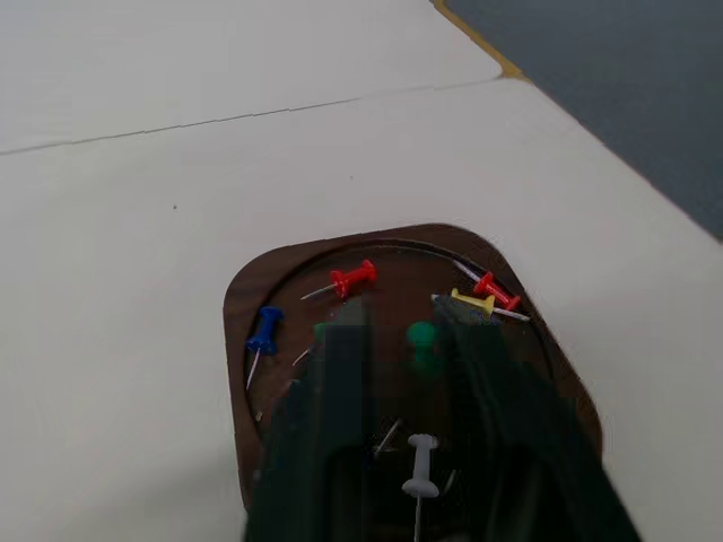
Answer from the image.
Q1. What's the range from the camera to point [203, 309]? In cm, please.
A1. about 18.2 cm

Q2. Let me know the depth of point [364, 202]. In cm, please.
A2. about 22.8 cm

Q3. I want to know how far the blue pin at [266, 330] is from the camera. In cm, please.
A3. about 15.8 cm

Q4. Could you figure out which of point [563, 117] and the tray at [243, 306] is farther away?
A4. point [563, 117]

Q5. Point [184, 224] is how far from the camera? In cm, please.
A5. about 21.1 cm

Q6. How far off is the tray at [243, 306] from the blue pin at [266, 330]? In cm, please.
A6. about 1.6 cm

Q7. What distance separates point [459, 339] from the camera? In cm, please.
A7. about 7.6 cm

Q8. From the camera, how far is point [262, 107]? In cm, please.
A8. about 27.7 cm

